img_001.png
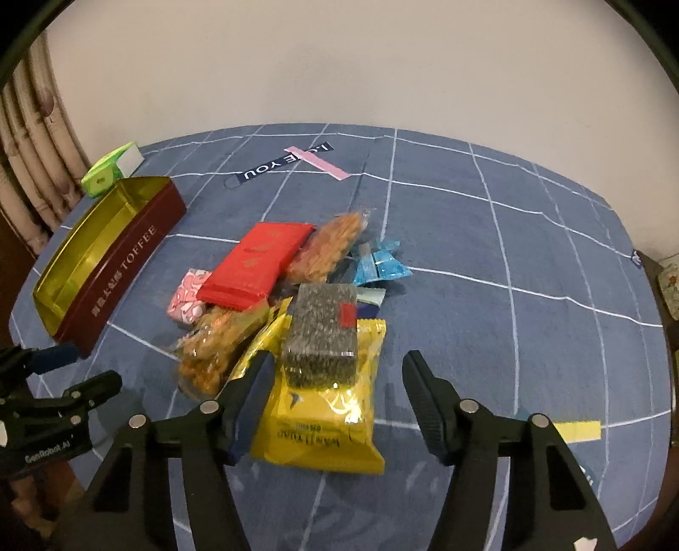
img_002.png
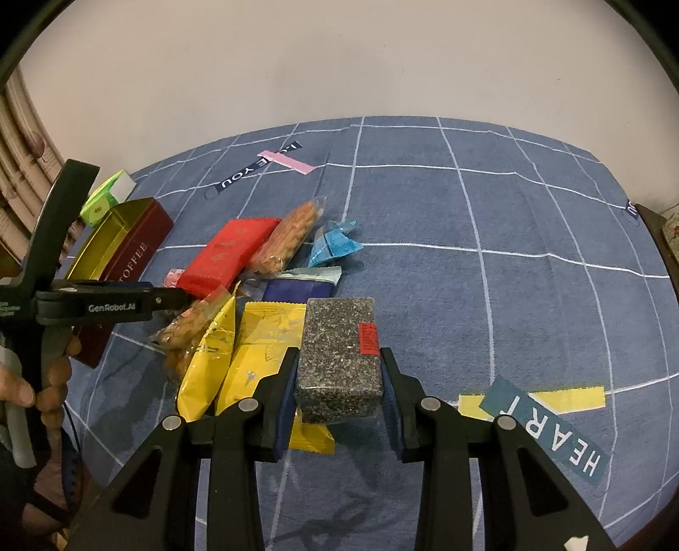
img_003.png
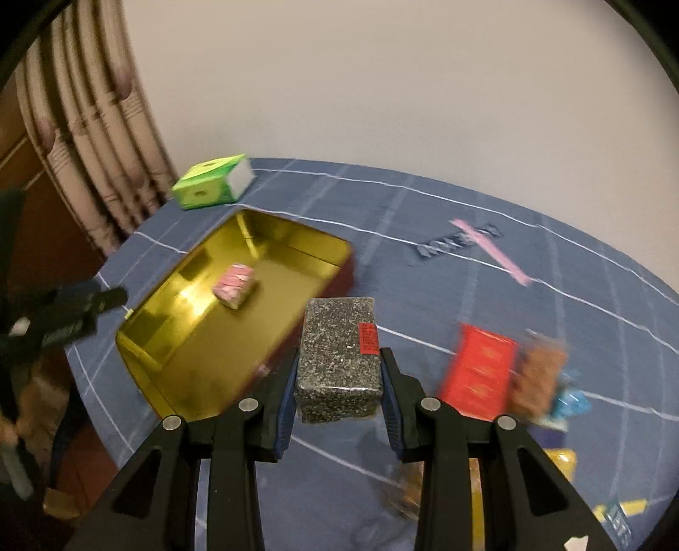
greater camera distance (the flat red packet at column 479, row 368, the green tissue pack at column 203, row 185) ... the green tissue pack
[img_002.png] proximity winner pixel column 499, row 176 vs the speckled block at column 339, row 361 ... the speckled block at column 339, row 361
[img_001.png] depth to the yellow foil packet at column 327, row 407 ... 12.3 centimeters
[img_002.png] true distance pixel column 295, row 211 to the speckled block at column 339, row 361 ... 15.8 centimeters
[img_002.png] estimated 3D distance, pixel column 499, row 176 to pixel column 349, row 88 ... 27.8 centimeters
